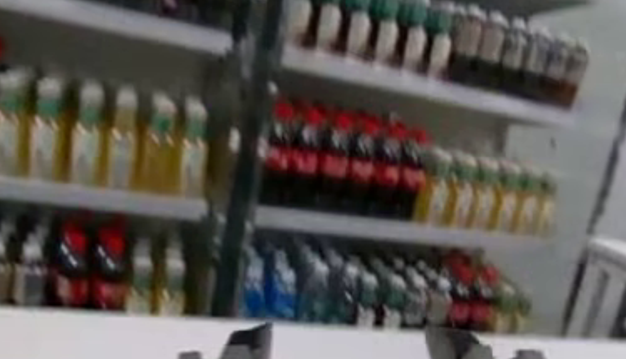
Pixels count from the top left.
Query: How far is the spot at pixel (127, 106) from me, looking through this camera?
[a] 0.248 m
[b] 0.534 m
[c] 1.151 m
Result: [c]
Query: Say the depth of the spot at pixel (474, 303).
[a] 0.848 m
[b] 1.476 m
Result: [b]
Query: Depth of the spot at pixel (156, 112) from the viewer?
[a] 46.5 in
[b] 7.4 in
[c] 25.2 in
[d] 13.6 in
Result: [a]
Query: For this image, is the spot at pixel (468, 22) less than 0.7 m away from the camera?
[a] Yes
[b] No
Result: [b]
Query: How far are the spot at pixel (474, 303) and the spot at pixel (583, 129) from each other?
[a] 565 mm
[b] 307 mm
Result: [a]
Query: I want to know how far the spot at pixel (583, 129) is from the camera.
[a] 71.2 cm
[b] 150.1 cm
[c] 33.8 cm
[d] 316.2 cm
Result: [b]
